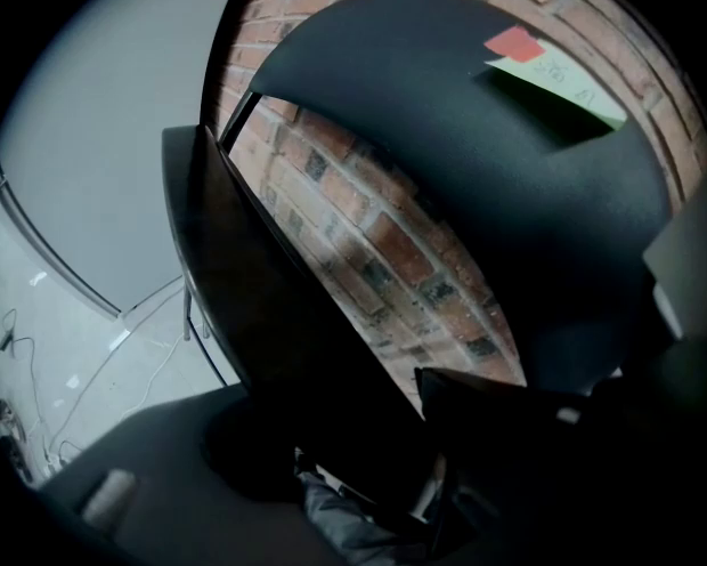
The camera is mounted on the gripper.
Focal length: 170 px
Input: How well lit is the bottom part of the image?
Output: Very dark
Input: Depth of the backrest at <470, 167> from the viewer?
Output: 123 mm
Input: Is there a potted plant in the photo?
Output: No
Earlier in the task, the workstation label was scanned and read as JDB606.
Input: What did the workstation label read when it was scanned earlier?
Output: JDB606
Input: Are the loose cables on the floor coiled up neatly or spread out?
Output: The cables are spread out loosely across the floor.
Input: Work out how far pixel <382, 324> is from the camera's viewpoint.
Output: 312 mm
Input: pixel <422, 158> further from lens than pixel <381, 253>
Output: no
